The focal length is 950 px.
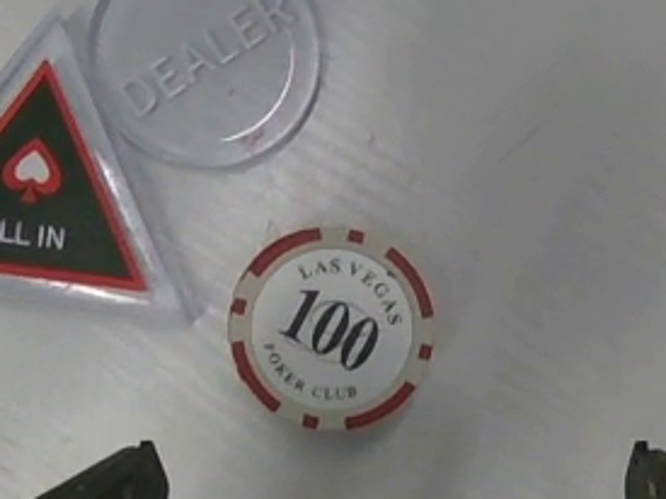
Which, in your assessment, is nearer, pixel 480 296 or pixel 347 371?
pixel 347 371

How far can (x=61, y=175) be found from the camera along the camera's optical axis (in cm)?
21.0

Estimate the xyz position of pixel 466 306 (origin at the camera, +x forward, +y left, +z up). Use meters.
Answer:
(0.215, -0.031, -0.013)

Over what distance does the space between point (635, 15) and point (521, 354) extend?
3.25 inches

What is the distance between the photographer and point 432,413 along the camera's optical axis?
0.214 meters

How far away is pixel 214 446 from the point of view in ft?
0.702

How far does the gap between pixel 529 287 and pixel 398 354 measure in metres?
0.046

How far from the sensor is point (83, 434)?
0.704 ft

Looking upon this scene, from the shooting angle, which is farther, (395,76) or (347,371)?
(395,76)

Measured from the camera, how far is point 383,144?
8.58 inches

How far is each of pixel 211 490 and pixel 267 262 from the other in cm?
5.9

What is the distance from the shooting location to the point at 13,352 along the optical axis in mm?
216

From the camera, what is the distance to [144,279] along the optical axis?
0.209m

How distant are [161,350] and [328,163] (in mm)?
56

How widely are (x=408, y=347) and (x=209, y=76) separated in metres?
0.077

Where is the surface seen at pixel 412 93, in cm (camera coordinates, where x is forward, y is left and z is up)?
(21.9, -1.9, 3.5)

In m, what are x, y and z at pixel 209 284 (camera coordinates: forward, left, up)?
(0.216, 0.027, -0.008)

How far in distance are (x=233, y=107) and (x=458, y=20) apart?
2.14 inches

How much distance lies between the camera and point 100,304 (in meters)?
0.216

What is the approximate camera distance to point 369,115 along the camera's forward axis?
0.218 metres
